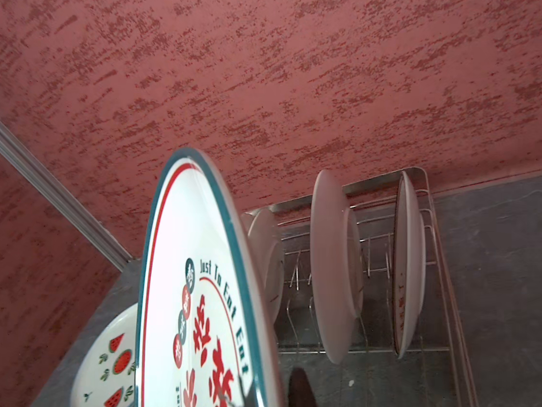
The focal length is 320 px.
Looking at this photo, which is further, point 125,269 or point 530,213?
point 125,269

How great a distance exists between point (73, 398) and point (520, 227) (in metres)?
0.728

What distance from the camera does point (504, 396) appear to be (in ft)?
0.999

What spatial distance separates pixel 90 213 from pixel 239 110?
0.554 m

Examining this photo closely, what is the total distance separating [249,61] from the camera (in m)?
0.490

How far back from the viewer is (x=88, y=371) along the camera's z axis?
1.910 feet

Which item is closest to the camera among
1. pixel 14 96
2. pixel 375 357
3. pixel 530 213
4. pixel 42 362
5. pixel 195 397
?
pixel 195 397

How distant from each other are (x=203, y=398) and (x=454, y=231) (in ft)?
1.409

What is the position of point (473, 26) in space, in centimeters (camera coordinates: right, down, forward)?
(24.8, -20.2, 39.7)

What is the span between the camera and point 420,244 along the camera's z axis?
0.286 meters

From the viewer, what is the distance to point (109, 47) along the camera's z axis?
536mm

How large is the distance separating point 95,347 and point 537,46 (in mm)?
817

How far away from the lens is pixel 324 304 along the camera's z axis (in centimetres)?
28.9

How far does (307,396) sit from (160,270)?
151 millimetres

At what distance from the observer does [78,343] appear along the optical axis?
730 millimetres

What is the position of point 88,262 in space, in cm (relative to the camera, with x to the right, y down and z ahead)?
(-48.4, 14.6, 86.6)

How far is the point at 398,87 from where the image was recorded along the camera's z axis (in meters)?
0.462

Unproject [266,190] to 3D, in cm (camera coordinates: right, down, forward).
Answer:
(-0.8, -2.4, 64.8)

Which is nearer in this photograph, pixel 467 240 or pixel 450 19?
pixel 450 19

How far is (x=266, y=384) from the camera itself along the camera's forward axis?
0.071 m

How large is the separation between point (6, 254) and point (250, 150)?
585 mm

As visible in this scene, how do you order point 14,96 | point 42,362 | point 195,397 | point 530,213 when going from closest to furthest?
point 195,397
point 530,213
point 14,96
point 42,362

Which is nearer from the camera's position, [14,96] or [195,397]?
[195,397]
